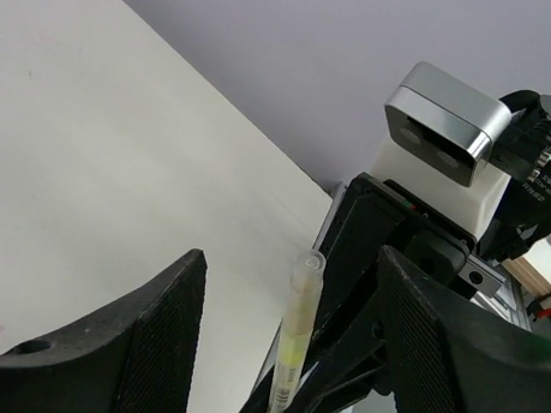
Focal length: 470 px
Estimate how far from the lens point [57, 143] is. Measure in centimeters. -> 52.6
distance from camera to point [384, 381] (centimeters)? -> 23.5
What depth would a depth sensor at the camera report for point [69, 65] (centimeters)? -> 61.1
Any idea how far point [69, 65] is from point [57, 143] (centimeters)? -> 14.3
Point [295, 385] is it farther from camera than point [235, 243]? -> no
What's the depth to point [327, 36] (centimeters)? -> 77.7
distance from camera to point [510, 196] (centimeters)? -> 24.8
